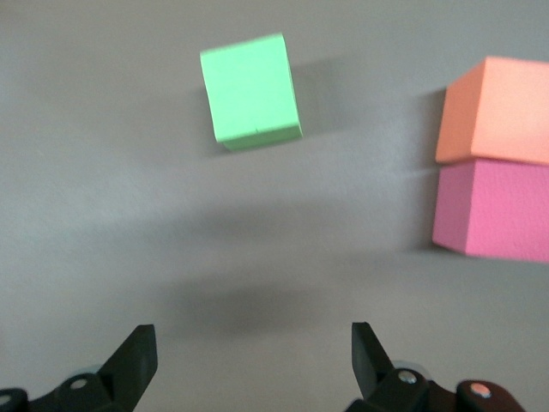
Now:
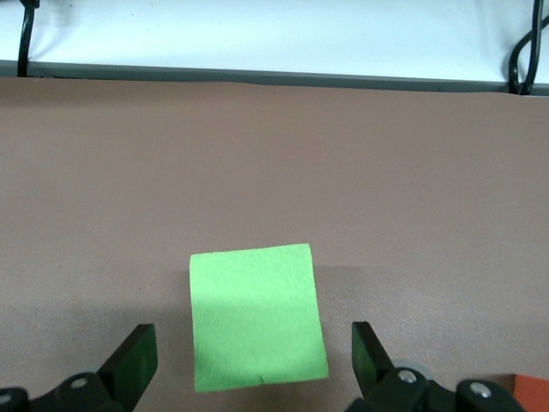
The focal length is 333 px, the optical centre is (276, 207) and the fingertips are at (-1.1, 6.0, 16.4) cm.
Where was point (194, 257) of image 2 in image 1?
[203, 56]
